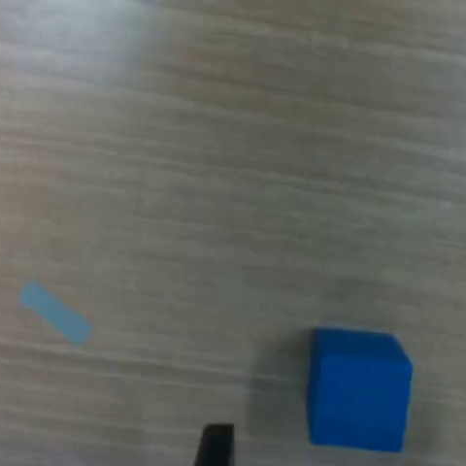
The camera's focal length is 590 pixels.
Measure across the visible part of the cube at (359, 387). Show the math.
True size ≈ 3.5 cm
Edges: (353, 447), (365, 331)
Size in the image = √((365 - 353)² + (447 - 331)²) = 117 px
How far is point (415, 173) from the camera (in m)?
0.179
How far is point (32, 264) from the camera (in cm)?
17.8
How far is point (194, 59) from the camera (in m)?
0.172
